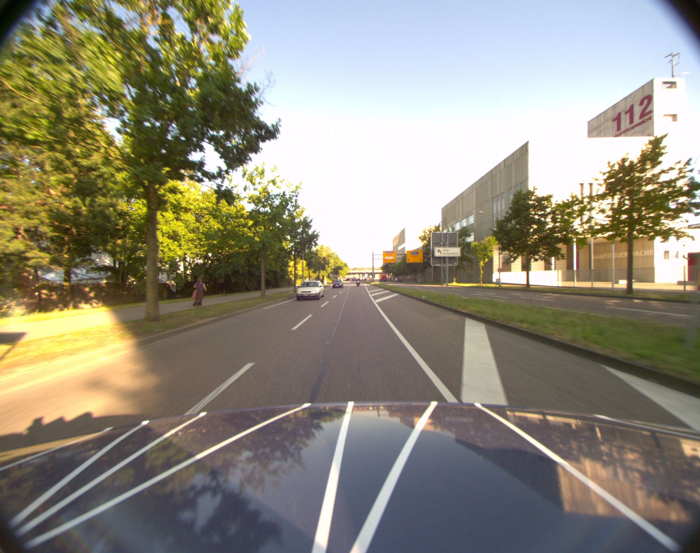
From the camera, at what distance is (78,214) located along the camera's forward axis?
13835 millimetres

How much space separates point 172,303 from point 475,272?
53.6m

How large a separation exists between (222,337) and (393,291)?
19.5 metres

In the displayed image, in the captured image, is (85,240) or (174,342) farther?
(85,240)

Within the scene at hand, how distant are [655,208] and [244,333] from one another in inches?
932

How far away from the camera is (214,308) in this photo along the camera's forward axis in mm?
13198

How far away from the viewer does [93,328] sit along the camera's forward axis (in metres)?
8.08

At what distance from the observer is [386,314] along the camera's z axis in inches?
424

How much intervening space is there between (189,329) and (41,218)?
12.1 metres

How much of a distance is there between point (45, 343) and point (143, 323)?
2789 millimetres

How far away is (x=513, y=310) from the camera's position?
9380 mm

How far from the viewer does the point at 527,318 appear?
8061 millimetres

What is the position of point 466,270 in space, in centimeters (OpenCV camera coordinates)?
(2678, -205, 5712)

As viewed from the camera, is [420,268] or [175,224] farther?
[420,268]

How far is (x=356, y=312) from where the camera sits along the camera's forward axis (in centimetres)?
1176

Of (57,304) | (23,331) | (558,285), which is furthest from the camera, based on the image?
(558,285)

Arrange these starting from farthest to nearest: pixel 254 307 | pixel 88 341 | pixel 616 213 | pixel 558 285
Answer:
1. pixel 558 285
2. pixel 616 213
3. pixel 254 307
4. pixel 88 341

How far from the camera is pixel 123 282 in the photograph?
67.8 ft

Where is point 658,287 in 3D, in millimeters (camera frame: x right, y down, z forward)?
(26495, 750, 21197)

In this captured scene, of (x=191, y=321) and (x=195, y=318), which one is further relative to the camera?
(x=195, y=318)

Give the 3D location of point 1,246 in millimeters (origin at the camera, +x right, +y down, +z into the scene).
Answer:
(-14322, -1354, 10072)

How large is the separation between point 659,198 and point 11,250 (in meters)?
34.0

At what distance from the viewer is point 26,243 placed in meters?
13.3
